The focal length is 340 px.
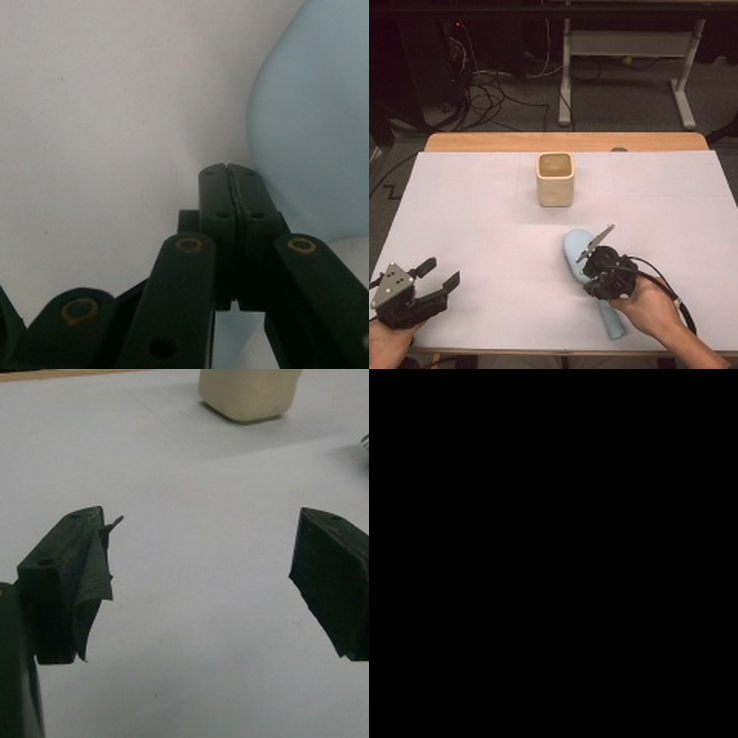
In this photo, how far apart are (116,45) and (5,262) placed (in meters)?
0.103

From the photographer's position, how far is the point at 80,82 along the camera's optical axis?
144 mm

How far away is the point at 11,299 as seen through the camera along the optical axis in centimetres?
14.3

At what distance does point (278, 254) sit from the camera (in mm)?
68

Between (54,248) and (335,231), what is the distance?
0.359 feet

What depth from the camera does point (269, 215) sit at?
7.8 centimetres

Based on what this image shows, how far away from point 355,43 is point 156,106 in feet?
0.263

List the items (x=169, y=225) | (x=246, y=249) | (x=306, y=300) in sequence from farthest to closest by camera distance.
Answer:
1. (x=169, y=225)
2. (x=246, y=249)
3. (x=306, y=300)

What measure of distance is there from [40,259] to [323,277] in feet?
0.391

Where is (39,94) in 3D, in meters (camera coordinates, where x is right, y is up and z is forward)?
(-0.062, 0.039, 0.145)

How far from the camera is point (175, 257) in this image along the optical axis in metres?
0.068

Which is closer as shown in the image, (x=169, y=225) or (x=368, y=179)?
(x=368, y=179)

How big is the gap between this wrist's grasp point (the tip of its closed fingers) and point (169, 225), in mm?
33

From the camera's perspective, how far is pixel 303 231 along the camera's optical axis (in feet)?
0.342

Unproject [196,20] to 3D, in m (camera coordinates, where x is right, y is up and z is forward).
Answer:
(0.005, 0.069, 0.139)

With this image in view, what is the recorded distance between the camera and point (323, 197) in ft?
0.318

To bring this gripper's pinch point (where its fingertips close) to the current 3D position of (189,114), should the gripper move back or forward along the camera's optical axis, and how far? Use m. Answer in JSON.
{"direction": "forward", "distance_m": 0.026}

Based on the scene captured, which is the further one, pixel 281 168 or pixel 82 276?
pixel 82 276

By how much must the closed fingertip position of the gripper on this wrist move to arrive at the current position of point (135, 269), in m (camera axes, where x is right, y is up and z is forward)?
(-0.033, -0.028, 0.026)

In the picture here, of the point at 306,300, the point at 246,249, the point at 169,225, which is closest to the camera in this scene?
the point at 306,300

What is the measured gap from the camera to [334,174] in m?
0.094

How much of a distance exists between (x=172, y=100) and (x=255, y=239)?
81mm

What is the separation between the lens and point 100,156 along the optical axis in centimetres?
14.1

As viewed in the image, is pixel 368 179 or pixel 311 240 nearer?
pixel 311 240

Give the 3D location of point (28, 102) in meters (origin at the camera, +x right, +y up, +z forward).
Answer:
(-0.067, 0.035, 0.146)

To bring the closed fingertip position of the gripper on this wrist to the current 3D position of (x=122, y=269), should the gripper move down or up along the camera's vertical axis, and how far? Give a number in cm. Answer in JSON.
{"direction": "down", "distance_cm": 2.8}

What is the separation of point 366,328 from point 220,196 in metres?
0.047
